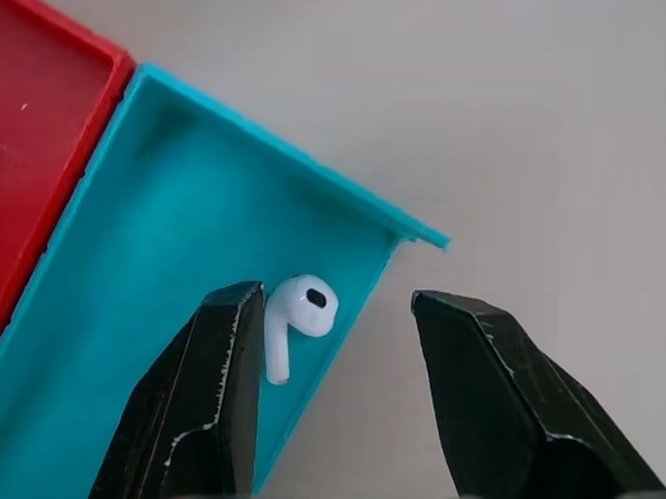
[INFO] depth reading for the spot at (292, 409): 13.6 centimeters
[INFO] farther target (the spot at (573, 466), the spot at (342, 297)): The spot at (342, 297)
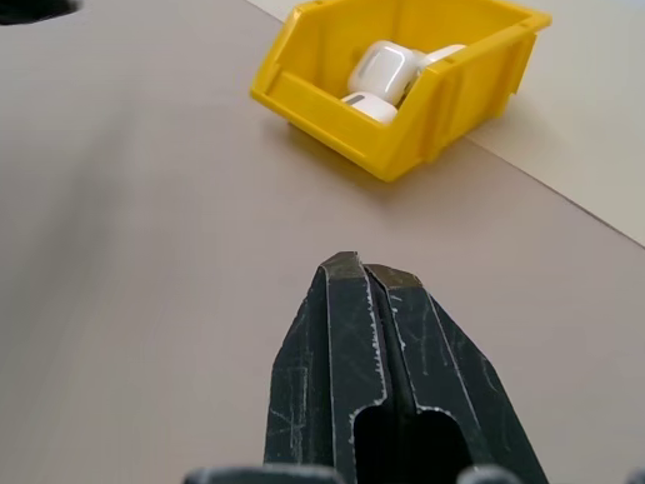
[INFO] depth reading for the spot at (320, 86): 35.7 centimeters
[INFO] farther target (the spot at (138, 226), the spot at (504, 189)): The spot at (504, 189)
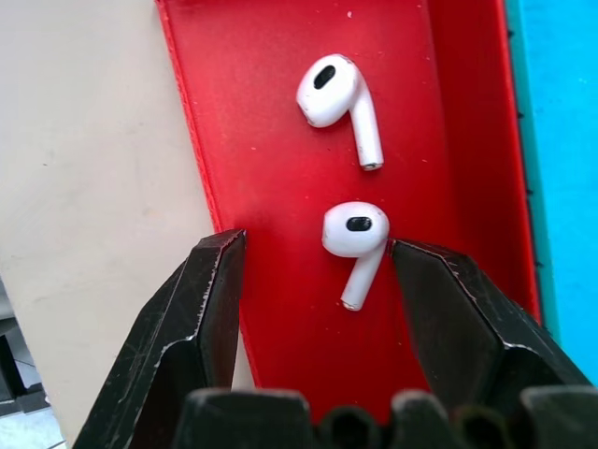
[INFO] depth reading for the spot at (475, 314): 6.5 centimeters
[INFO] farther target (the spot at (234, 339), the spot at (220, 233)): The spot at (220, 233)
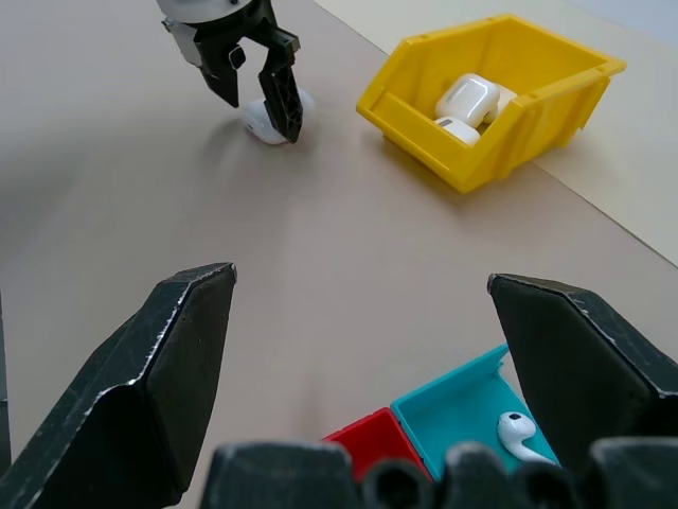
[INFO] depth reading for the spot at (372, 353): 22.5 centimeters
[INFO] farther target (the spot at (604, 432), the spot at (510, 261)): The spot at (510, 261)
